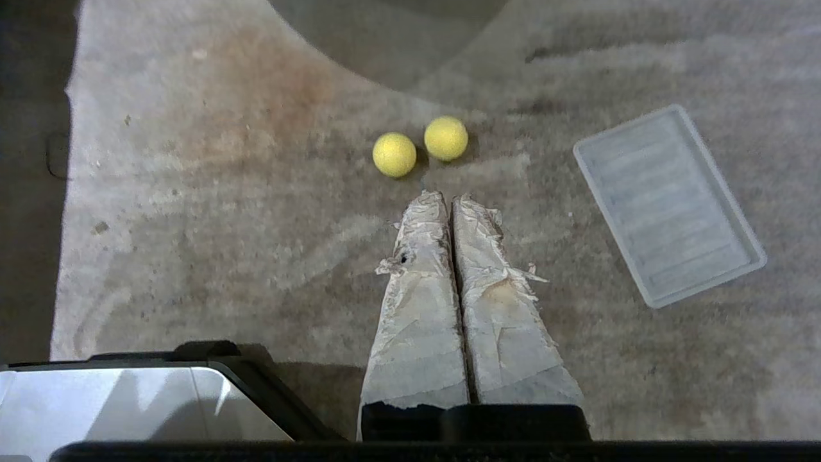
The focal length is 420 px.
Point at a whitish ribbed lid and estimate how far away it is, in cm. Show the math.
Location: (668, 205)
Edges: (629, 121), (710, 288)
Size in the image = √((710 − 629)² + (288 − 121)²) = 186 px
Physical size ≈ 27.6 cm
Depth = focal length × physical size ÷ size in the image = 420 × 27.6 ÷ 186 = 62.3 cm
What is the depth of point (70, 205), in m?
0.72
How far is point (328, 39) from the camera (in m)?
0.73
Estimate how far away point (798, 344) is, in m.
0.58
